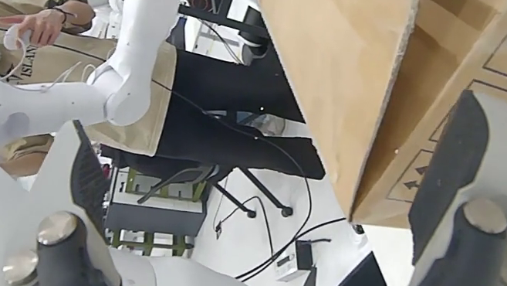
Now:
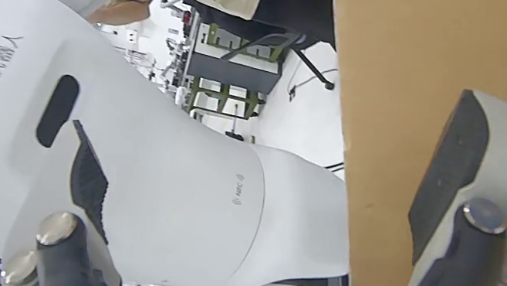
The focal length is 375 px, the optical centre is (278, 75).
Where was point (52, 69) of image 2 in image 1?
out of view
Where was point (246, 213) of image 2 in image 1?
out of view
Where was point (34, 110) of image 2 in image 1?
out of view
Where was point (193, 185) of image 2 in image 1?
out of view
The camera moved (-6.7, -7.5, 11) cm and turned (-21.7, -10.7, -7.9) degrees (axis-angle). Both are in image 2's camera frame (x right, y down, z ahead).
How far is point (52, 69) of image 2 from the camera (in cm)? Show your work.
Same point in image 1: out of view, so can't triangulate
Depth ≈ 32.2 cm
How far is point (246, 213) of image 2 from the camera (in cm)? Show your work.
Same point in image 1: out of view, so can't triangulate
Depth ≈ 45.2 cm
